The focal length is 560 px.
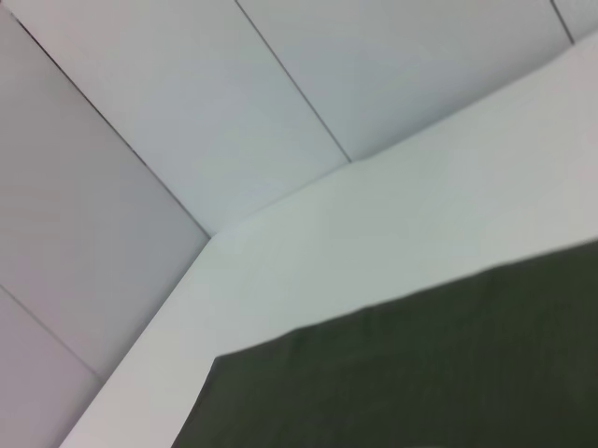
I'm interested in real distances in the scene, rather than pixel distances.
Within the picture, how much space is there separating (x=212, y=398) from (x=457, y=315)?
33.0 cm

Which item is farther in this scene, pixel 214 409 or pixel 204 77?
pixel 204 77

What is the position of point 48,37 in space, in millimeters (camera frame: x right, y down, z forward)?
(-494, -362, 1101)

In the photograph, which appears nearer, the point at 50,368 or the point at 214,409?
the point at 214,409

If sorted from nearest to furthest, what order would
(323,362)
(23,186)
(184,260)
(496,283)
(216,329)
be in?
(496,283) → (323,362) → (216,329) → (23,186) → (184,260)

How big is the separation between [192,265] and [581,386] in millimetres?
951

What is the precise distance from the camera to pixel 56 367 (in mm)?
940

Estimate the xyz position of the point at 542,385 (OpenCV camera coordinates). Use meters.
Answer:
(0.163, 0.110, 0.392)

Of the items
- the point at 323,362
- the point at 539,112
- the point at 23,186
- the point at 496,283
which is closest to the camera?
the point at 496,283

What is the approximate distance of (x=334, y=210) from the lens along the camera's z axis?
929mm

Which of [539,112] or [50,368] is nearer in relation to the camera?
[539,112]

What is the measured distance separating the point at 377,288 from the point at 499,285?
0.16 meters

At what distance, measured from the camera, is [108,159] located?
115.8cm

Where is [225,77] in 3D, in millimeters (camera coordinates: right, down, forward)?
(-142, -267, 1025)

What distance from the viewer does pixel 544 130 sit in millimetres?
680

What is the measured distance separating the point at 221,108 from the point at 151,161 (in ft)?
0.78

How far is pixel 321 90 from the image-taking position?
0.98 metres

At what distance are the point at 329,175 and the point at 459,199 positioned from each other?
42.9cm

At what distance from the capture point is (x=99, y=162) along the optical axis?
1139mm

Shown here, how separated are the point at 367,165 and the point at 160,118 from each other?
435 mm

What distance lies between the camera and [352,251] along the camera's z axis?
0.76 metres

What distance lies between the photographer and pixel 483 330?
473 millimetres

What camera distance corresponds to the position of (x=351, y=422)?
490 mm
